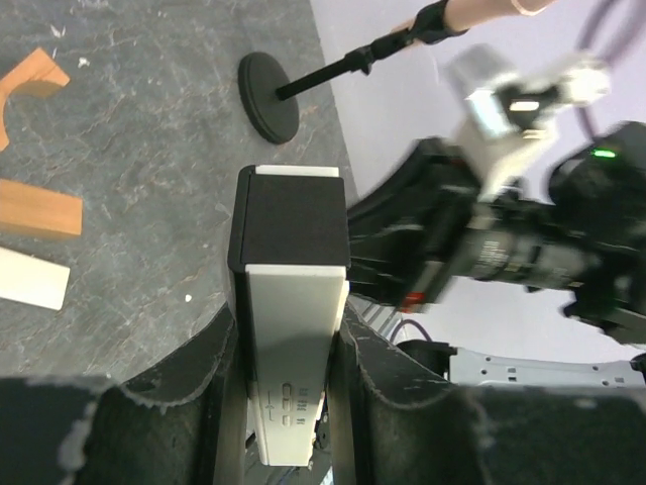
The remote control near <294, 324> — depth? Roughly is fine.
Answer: It's 10cm away.
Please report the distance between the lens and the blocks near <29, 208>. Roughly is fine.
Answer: Depth: 24cm.
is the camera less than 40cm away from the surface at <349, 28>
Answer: no
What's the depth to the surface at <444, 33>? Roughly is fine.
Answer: Estimated at 45cm.
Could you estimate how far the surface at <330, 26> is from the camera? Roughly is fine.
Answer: About 79cm.
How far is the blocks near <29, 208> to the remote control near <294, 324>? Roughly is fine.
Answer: About 22cm, straight-line.
